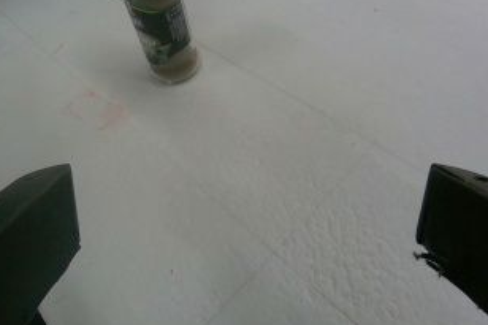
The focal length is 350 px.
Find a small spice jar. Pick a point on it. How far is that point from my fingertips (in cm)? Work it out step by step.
Where the fingertips would meet: pixel (242, 175), depth: about 11.2 cm
Small spice jar: pixel (157, 18), depth: about 21.8 cm
Forward = object depth - fingertip depth = 21.8 - 11.2 = 10.6 cm
Right of the fingertips: about -4.5 cm
Down from the fingertips: about -9.3 cm
Distance = sqrt(forward^2 + right^2 + down^2) = sqrt(10.6^2 + (-4.5)^2 + (-9.3)^2) = 14.8 cm
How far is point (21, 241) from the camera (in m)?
0.07
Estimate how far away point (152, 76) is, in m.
0.27
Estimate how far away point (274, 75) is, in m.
0.26
